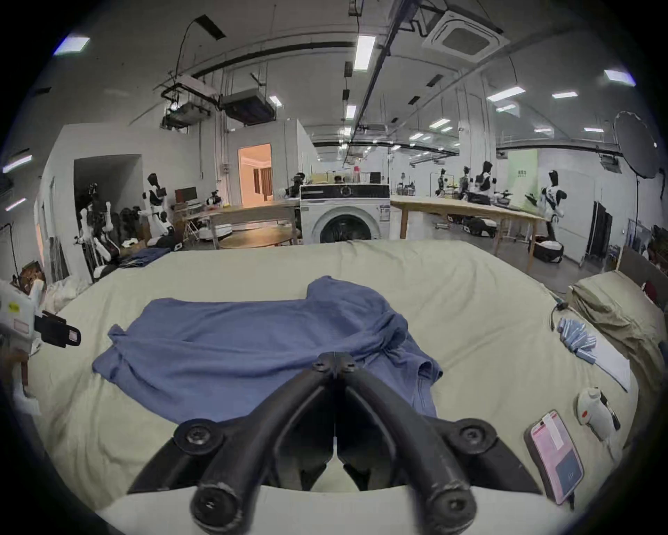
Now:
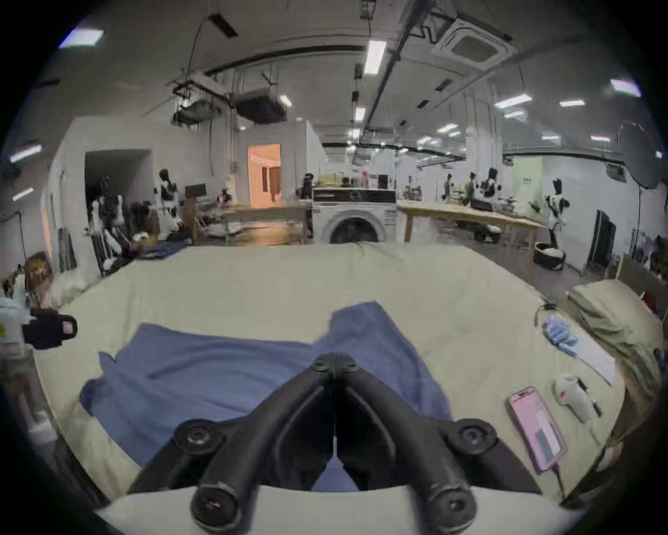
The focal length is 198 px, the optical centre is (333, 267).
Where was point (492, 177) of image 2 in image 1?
[486, 170]
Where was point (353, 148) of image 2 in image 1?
[345, 147]
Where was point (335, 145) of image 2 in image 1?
[327, 144]
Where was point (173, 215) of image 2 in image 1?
[163, 220]
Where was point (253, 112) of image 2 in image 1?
[242, 113]
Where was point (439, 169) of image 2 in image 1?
[432, 165]
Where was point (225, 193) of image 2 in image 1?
[214, 195]
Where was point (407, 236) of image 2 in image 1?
[402, 233]
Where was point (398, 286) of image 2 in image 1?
[396, 290]
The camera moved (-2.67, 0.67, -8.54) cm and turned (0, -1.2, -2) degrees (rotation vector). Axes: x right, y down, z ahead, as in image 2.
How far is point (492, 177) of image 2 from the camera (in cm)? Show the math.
Match in image 1: (486, 170)
Lens distortion: too large to triangulate
Depth by eye: about 289.9 cm
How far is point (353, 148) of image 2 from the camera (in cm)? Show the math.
Match in image 1: (345, 147)
Lens distortion: too large to triangulate
Depth by eye: about 699.4 cm
